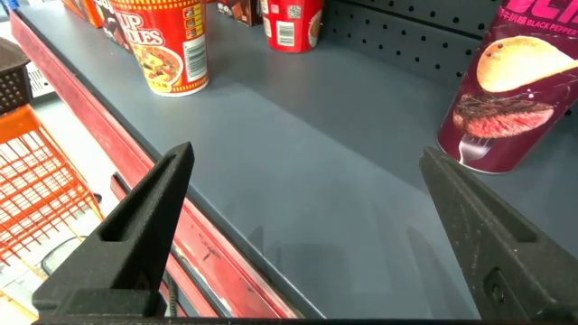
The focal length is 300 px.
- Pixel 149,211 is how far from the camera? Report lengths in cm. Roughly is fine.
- 9 centimetres
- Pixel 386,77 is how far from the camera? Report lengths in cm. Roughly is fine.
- 36 centimetres
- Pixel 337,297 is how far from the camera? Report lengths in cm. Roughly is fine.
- 18 centimetres
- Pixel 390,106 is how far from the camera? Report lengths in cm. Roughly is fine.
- 32 centimetres
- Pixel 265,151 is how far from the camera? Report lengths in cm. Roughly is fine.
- 27 centimetres
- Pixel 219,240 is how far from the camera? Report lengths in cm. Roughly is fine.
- 21 centimetres
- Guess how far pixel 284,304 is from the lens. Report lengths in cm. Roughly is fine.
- 17 centimetres
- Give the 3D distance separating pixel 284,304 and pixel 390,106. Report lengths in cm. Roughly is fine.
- 23 centimetres
